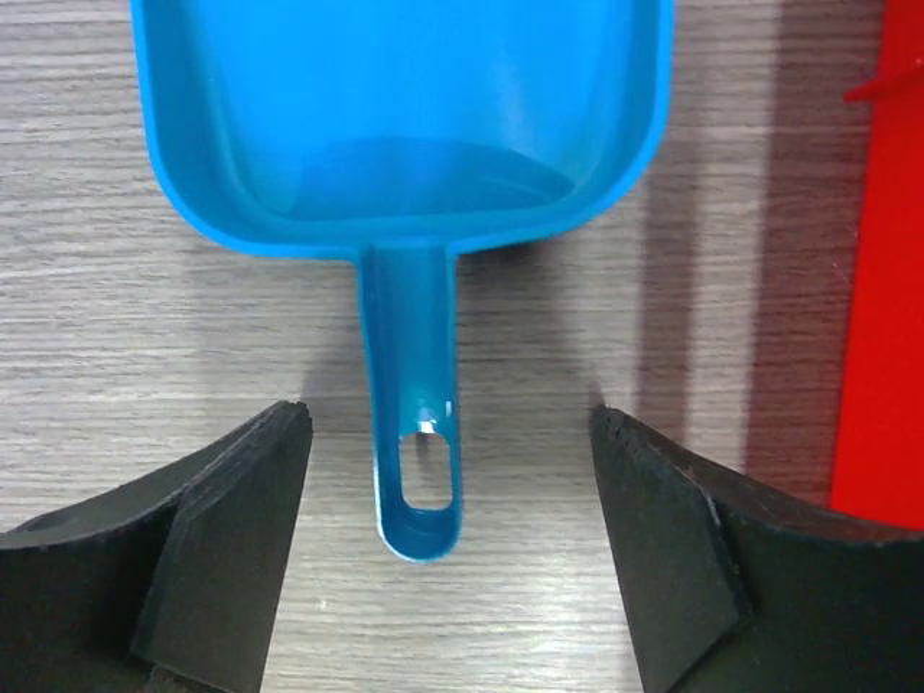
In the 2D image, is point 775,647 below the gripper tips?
Yes.
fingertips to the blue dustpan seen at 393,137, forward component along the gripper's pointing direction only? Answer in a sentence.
The fingertips would come level with the blue dustpan seen at 393,137 after a forward move of 51 millimeters.
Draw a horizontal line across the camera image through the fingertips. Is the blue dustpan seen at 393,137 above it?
Yes.
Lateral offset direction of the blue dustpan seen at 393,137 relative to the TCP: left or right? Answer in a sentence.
With respect to the fingers, the blue dustpan seen at 393,137 is located on the left.
